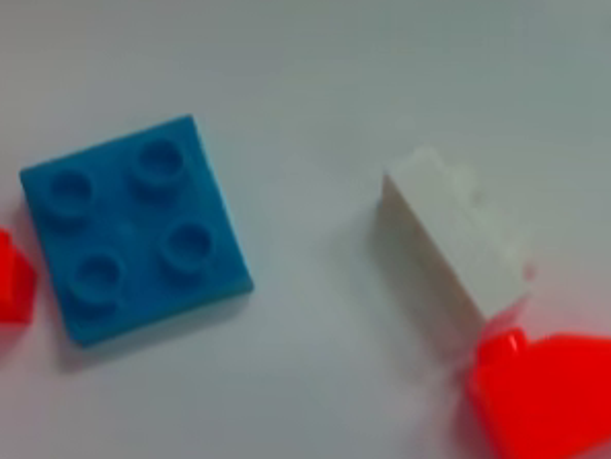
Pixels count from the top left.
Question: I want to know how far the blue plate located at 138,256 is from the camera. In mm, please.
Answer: 212mm

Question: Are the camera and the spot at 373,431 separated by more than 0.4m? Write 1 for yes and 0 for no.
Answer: 0

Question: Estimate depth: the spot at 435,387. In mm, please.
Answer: 214mm

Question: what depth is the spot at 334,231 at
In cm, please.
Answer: 22.3cm

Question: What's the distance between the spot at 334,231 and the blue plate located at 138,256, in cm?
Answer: 3.5cm

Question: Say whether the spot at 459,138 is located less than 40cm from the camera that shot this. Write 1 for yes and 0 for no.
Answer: 1

